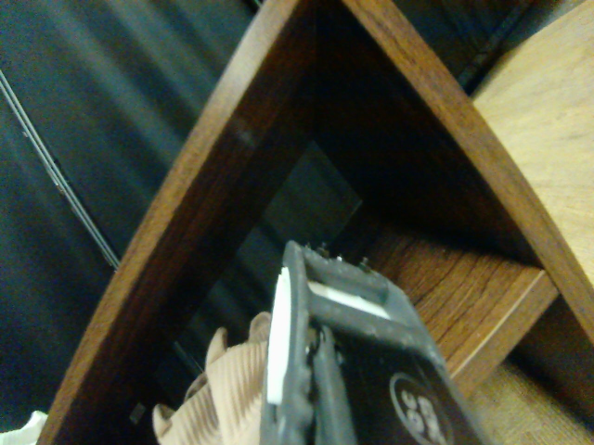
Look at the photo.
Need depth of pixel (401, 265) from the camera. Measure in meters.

Depth: 0.24 m.

